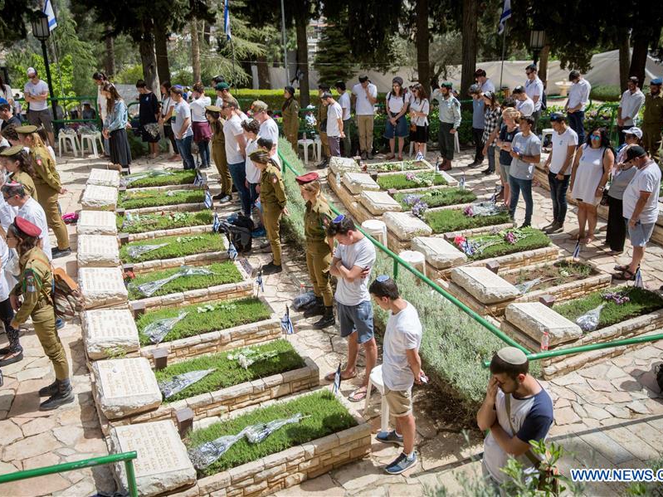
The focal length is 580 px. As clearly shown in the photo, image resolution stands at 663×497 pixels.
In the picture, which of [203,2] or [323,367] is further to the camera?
[203,2]

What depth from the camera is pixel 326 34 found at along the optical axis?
32030 millimetres

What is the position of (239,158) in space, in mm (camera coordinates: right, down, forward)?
(-1556, -1528, 9772)

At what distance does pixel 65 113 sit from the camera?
17.2 metres

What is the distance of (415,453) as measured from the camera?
17.2 feet

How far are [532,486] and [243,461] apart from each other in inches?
98.1

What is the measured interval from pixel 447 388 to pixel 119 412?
126 inches

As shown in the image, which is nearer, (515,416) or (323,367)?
(515,416)

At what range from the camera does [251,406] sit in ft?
19.7

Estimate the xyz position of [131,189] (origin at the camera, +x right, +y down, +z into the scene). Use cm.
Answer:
(-401, -118, 1159)

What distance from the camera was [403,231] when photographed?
9.22 m

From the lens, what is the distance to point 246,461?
4.94 m

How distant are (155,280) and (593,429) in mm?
5647

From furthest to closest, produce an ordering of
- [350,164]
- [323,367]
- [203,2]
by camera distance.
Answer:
[203,2] → [350,164] → [323,367]

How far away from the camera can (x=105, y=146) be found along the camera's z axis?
14.8 metres

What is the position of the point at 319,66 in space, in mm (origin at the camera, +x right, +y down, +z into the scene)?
(-648, -10110, 32215)

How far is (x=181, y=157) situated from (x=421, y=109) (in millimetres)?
5751

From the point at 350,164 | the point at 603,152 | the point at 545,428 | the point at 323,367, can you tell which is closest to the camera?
the point at 545,428

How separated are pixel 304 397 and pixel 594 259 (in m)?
5.71

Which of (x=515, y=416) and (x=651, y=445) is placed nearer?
(x=515, y=416)

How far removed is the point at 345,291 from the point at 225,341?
70.8 inches

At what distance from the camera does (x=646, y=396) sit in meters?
6.09

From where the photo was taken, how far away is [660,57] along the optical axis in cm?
2303
